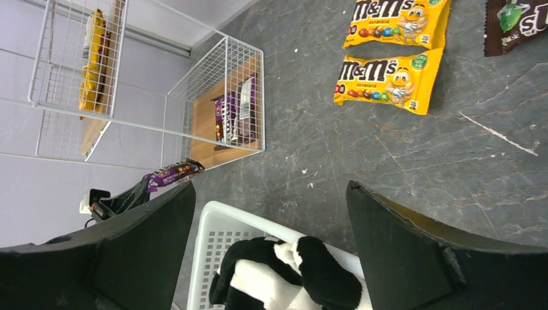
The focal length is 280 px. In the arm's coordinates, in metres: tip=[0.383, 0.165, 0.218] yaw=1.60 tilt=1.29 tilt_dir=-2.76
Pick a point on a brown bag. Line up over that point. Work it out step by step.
Brown bag: at (517, 22)
Spot straight below the gripper: (428, 203)
Error right in the picture: about 0.095 m
Error up in the picture: about 0.136 m
Picture right, in the arm's axes = (cos(yaw), sin(yaw)) = (cos(1.60), sin(1.60)) = (-0.029, 1.000)
Picture up, in the arm's axes = (-sin(yaw), cos(yaw)) = (-1.000, -0.029)
Move = error right * picture right + error up * picture up = 0.095 * (-0.029, 1.000) + 0.136 * (-1.000, -0.029) = (-0.139, 0.091) m
Target = tip + move = (0.383, 0.165) + (-0.139, 0.091) = (0.244, 0.256) m
Length of the move = sqrt((-0.139)^2 + 0.091^2) = 0.166 m
Already lined up (within 0.02 m)? 0.166 >= 0.02, so no
